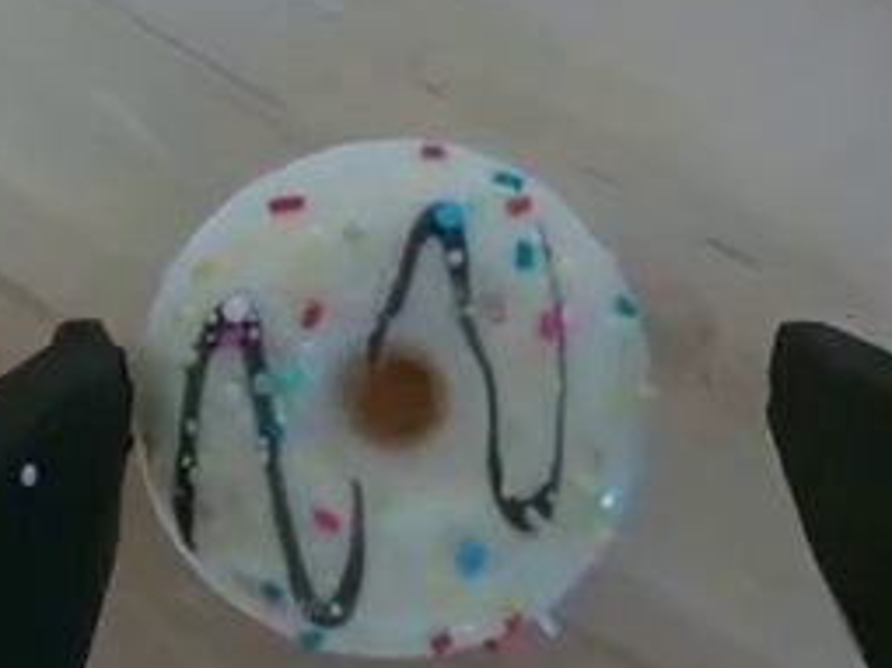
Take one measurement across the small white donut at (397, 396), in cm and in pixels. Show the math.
Real span ≈ 4.8 cm
Opposite edges: (393, 141), (393, 655)
Span in pixels = 655 - 141 = 514 px
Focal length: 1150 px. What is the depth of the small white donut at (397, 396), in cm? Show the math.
Distance from the camera = focal length * real span / span in pixels = 1150 * 4.8 / 514 = 10.7 cm
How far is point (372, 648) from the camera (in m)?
0.105
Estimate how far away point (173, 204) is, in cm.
12.0
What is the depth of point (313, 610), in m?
0.105
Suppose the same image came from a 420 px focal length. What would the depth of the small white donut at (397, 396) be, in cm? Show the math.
Distance from the camera = focal length * real span / span in pixels = 420 * 4.8 / 514 = 3.9 cm
